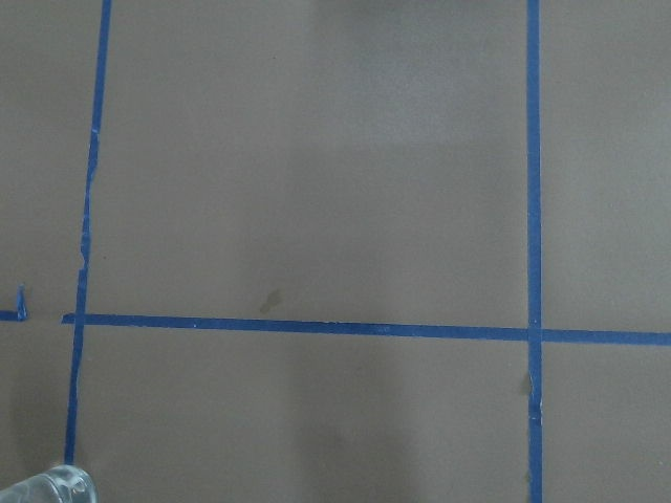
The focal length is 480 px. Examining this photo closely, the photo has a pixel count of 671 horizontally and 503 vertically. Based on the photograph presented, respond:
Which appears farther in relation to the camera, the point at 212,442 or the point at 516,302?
the point at 212,442

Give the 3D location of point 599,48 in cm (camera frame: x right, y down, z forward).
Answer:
(21.9, -16.8, 40.4)

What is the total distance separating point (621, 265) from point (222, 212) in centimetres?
33.7

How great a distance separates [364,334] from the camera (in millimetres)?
410

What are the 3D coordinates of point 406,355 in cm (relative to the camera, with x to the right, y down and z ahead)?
(5.8, 8.8, 40.3)

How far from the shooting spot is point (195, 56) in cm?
45.7

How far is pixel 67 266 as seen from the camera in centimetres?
45.6

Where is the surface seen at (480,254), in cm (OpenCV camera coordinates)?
(11.9, 0.3, 40.2)

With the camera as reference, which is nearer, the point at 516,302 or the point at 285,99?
the point at 516,302

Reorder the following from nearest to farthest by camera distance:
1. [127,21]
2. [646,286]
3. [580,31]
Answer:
[646,286]
[580,31]
[127,21]

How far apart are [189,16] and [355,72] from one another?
173 mm

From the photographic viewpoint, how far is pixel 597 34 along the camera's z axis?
0.41 metres

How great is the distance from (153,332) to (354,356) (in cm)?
18.3

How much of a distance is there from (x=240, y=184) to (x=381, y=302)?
16.4cm

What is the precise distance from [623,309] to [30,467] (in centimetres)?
53.2

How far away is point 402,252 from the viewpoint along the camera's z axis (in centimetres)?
41.2

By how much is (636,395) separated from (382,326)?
203 mm

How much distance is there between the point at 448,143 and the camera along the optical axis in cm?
41.5

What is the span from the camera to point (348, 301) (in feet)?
1.36

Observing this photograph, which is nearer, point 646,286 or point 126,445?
point 646,286

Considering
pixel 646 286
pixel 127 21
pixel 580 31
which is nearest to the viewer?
pixel 646 286

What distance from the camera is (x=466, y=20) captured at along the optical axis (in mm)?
422

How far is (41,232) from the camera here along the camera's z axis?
18.25 inches
